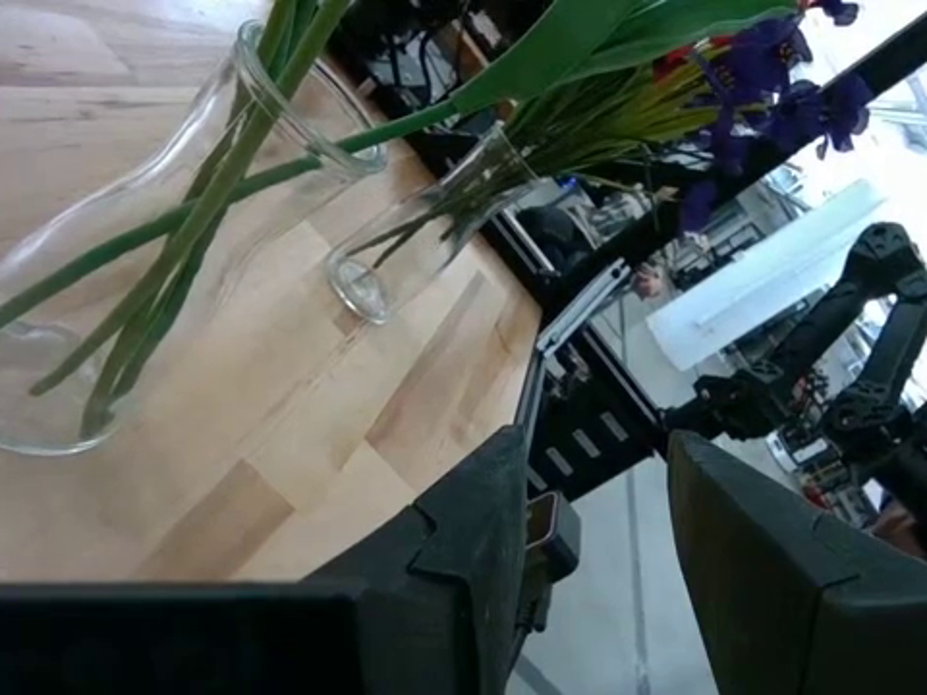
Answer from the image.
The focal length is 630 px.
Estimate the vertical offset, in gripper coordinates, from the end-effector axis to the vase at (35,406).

25 millimetres down

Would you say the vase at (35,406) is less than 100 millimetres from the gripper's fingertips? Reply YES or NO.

NO

